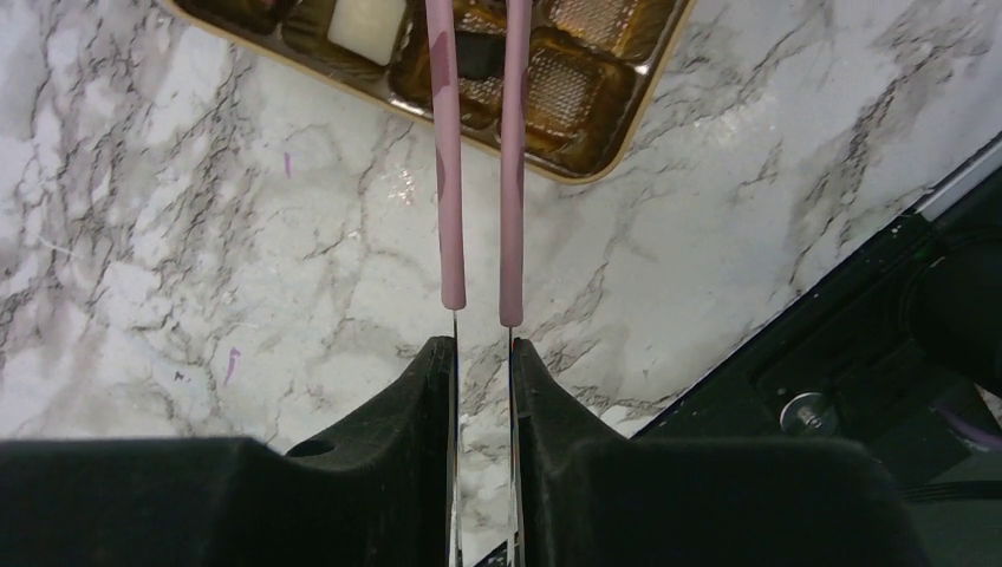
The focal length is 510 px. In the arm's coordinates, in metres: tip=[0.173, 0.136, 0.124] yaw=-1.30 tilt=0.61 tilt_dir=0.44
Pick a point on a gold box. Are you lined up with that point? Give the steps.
Gold box: pixel (567, 89)
Going straight down, the gripper lands at: (521, 262)
Gap right in the picture ≈ 0.022 m
Gap up in the picture ≈ 0.081 m
Picture right, in the arm's axes = (cos(yaw), sin(yaw)) = (cos(-1.30), sin(-1.30)) = (0.267, -0.964)
Picture up, in the arm's axes = (-sin(yaw), cos(yaw)) = (0.964, 0.267)
Move = gap right × picture right + gap up × picture up = 0.022 × (0.267, -0.964) + 0.081 × (0.964, 0.267) = (0.084, 0.000) m
Target = tip + move = (0.173, 0.136) + (0.084, 0.000) = (0.257, 0.136) m
Distance to move = √(0.084² + 0.000²) = 0.084 m
Lined up (within 0.02 m)? 0.084 ≥ 0.02, so no
